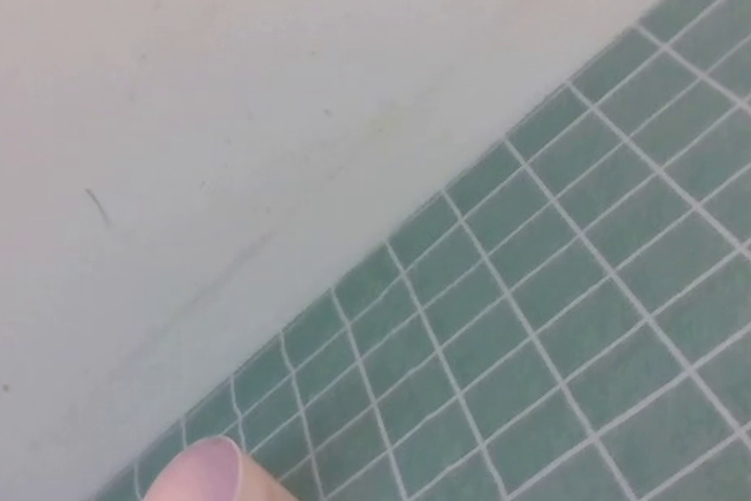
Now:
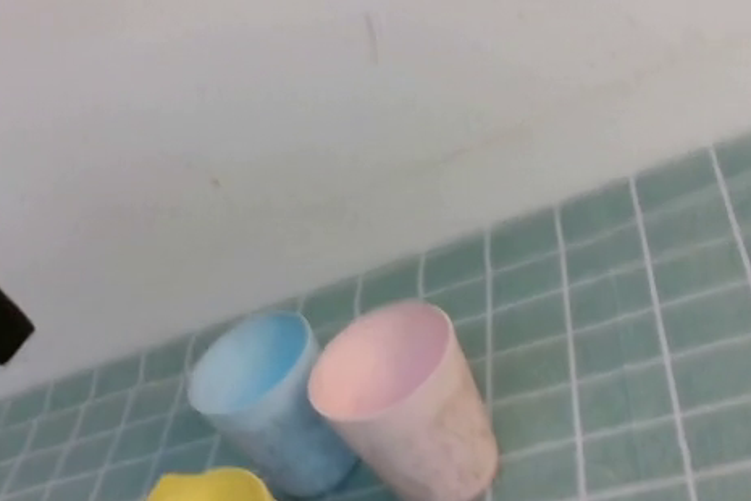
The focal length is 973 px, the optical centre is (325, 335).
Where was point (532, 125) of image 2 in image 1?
[277, 225]
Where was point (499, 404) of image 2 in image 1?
[331, 498]
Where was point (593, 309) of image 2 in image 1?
[387, 372]
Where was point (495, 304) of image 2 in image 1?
[304, 400]
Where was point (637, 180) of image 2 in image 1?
[391, 241]
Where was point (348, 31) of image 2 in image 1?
[69, 203]
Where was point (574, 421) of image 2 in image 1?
[398, 487]
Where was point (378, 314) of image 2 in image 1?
[179, 456]
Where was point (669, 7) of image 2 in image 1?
[347, 81]
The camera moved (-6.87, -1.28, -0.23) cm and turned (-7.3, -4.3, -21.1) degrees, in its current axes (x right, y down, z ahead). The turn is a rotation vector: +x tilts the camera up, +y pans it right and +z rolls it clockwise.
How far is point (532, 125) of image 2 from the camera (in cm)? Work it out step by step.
In image 1: (277, 225)
Lens distortion: small
With the camera's turn undone = (277, 225) rotated by (7.3, 4.3, 21.1) degrees = (415, 103)
Shift in x = 415 − 532 = -117 px
Pixels from centre = 415 − 325 = 90 px
Depth = (focal length × move right − pixels from centre × move ahead) / shift = (973 × (-6.87) − 90 × (-0.23)) / (-117) = (-6684.51 − (-20.7)) / (-117) = -6663.81 / (-117) = 57.0 cm
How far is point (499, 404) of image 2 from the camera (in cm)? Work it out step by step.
In image 1: (331, 498)
Lens distortion: small
With the camera's turn undone = (331, 498) rotated by (7.3, 4.3, 21.1) degrees = (366, 380)
Shift in x = 366 − 499 = -133 px
Pixels from centre = 366 − 325 = 41 px
Depth = (focal length × move right − pixels from centre × move ahead) / shift = (973 × (-6.87) − 41 × (-0.23)) / (-133) = (-6684.51 − (-9.43)) / (-133) = -6675.08 / (-133) = 50.2 cm
